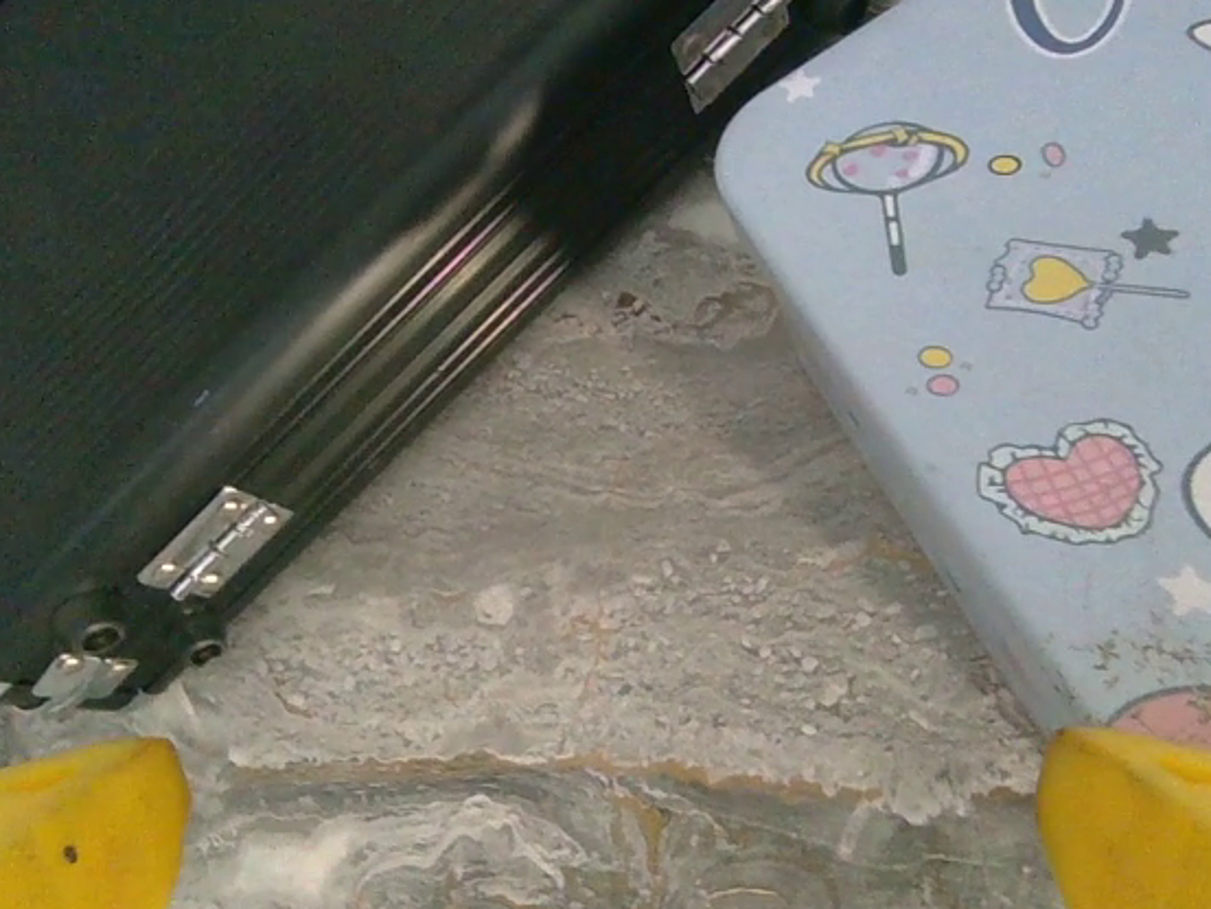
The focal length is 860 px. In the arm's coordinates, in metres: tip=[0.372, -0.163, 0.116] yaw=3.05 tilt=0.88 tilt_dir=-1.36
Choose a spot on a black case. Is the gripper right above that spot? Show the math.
Black case: at (228, 196)
Spot straight below the gripper: (763, 796)
Gap right in the image ~ -0.102 m
Gap up in the image ~ 0.128 m
Image right, in the arm's axes = (cos(yaw), sin(yaw)) = (cos(3.05), sin(3.05)) = (-0.996, 0.091)
Image up, in the arm's axes = (-sin(yaw), cos(yaw)) = (-0.091, -0.996)
Move = gap right * image right + gap up * image up = -0.102 * (-0.996, 0.091) + 0.128 * (-0.091, -0.996) = (0.090, -0.137) m
Target = tip + move = (0.372, -0.163) + (0.090, -0.137) = (0.462, -0.300) m
Length of the move = sqrt(0.090**2 + (-0.137)**2) = 0.164 m
Lined up (within 0.02 m)? 0.164 >= 0.02, so no
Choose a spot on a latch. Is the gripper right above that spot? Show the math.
Latch: at (745, 20)
Spot straight below the gripper: (763, 796)
Gap right in the image ~ 0.015 m, after correcting for the viewing angle (in raw pixels, the point is left of the landing spot)
Gap up in the image ~ 0.162 m
Image right, in the arm's axes = (cos(yaw), sin(yaw)) = (cos(3.05), sin(3.05)) = (-0.996, 0.091)
Image up, in the arm's axes = (-sin(yaw), cos(yaw)) = (-0.091, -0.996)
Move = gap right * image right + gap up * image up = 0.015 * (-0.996, 0.091) + 0.162 * (-0.091, -0.996) = (-0.030, -0.160) m
Target = tip + move = (0.372, -0.163) + (-0.030, -0.160) = (0.342, -0.323) m
Length of the move = sqrt((-0.030)**2 + (-0.160)**2) = 0.163 m
Lined up (within 0.02 m)? 0.163 >= 0.02, so no
